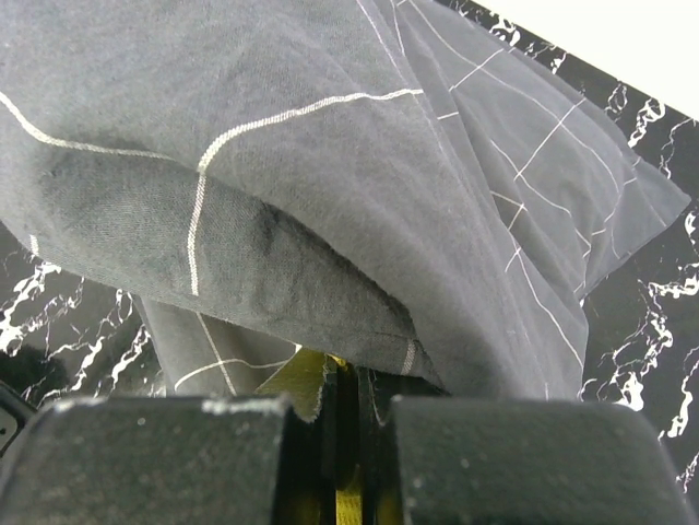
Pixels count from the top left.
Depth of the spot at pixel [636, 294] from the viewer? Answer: Approx. 47.5 cm
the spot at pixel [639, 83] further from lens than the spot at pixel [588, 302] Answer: Yes
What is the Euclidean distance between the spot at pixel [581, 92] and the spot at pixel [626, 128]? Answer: Approx. 7.1 cm
